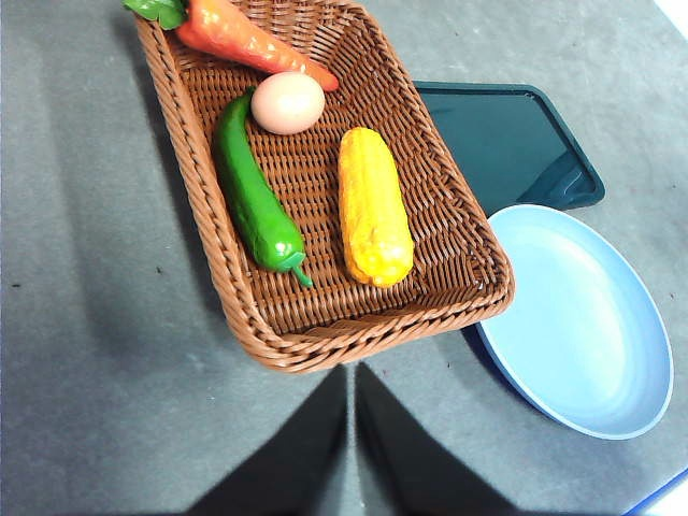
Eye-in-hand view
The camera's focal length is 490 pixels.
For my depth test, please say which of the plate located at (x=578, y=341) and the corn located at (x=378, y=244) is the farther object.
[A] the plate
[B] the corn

[A]

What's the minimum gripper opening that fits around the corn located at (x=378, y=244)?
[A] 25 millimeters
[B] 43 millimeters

[B]

